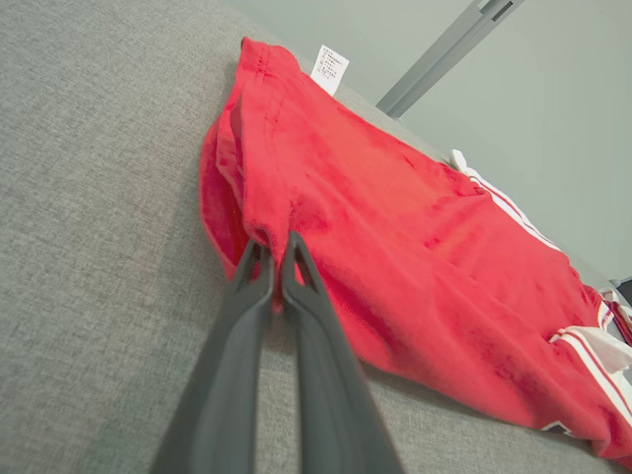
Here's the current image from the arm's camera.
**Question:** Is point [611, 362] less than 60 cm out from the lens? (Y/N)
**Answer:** Y

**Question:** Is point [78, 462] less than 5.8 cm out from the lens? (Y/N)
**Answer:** N

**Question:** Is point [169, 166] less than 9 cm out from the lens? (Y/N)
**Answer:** N

